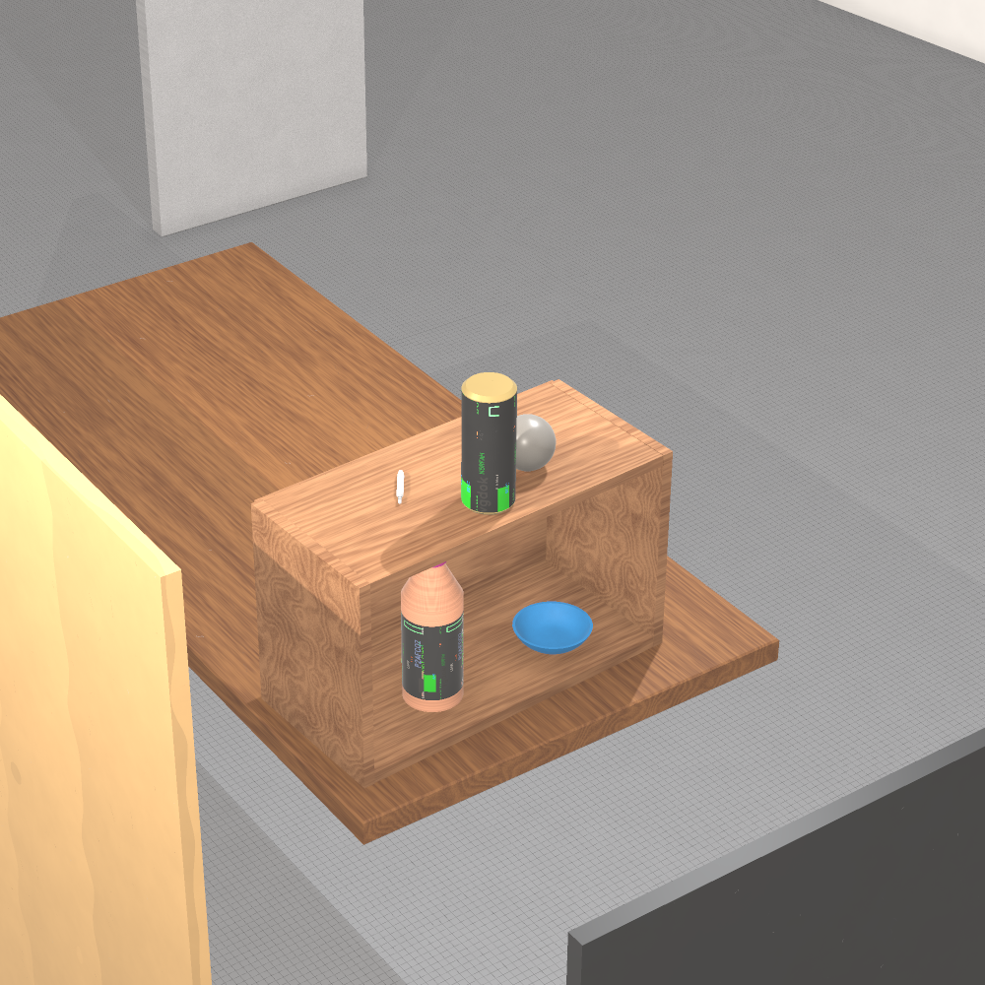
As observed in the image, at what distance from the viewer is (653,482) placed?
253.9 cm

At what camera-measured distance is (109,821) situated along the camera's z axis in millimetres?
2402

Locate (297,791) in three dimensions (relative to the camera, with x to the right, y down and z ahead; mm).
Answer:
(-288, 443, 3690)

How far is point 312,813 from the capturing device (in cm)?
364.9

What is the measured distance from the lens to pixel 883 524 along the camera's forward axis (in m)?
4.30

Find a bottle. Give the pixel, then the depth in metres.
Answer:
(432, 640), 2.475 metres

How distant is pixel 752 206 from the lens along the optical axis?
5313 mm

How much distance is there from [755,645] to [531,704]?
0.26m

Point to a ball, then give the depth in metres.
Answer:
(533, 442), 2.447 metres

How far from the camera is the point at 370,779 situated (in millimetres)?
2443

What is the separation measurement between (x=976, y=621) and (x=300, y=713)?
6.055ft

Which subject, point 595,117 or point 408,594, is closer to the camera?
point 408,594

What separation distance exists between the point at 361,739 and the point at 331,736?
0.198ft

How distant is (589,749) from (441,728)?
129.9 centimetres

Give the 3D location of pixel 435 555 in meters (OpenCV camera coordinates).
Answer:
(-0.054, 0.059, 2.359)

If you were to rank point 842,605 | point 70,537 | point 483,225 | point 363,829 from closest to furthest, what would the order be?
point 70,537
point 363,829
point 842,605
point 483,225

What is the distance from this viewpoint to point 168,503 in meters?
2.86

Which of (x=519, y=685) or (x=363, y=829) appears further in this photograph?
(x=519, y=685)

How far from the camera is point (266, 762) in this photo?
3.75m
